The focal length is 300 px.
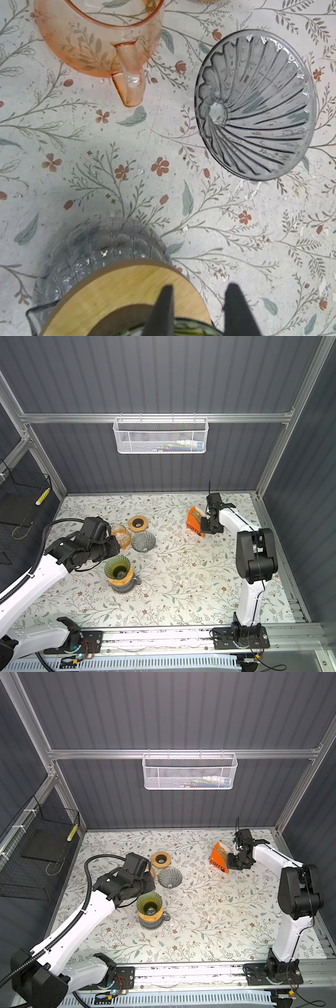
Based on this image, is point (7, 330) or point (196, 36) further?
point (196, 36)

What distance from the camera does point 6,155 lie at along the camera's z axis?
0.840ft

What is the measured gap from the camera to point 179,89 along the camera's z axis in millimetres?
292

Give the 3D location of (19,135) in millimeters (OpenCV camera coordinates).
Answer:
(-119, -26, 257)

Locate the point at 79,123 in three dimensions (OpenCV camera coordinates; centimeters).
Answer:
(-7.5, -3.8, 26.9)

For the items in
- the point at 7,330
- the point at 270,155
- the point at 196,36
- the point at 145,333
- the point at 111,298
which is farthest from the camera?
the point at 196,36

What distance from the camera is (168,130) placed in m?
0.291

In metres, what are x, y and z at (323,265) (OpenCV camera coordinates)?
(0.184, 0.105, 0.350)

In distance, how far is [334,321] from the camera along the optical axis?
358 millimetres

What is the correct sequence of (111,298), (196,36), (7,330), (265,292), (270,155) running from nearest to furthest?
(111,298) → (270,155) → (7,330) → (196,36) → (265,292)

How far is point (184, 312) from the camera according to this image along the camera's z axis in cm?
19.0

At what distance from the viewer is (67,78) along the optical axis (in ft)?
0.866

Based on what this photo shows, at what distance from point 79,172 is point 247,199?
0.555 feet

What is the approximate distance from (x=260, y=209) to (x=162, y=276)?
17.4 centimetres

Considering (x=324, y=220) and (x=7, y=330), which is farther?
(x=324, y=220)

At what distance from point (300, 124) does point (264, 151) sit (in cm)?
3.8

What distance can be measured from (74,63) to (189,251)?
0.191 m

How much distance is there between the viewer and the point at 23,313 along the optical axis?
0.877 feet

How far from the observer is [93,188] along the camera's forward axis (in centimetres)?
27.6

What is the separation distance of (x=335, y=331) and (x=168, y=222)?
0.246 m

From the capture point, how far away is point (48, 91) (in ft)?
0.855

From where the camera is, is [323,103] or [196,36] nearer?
[196,36]
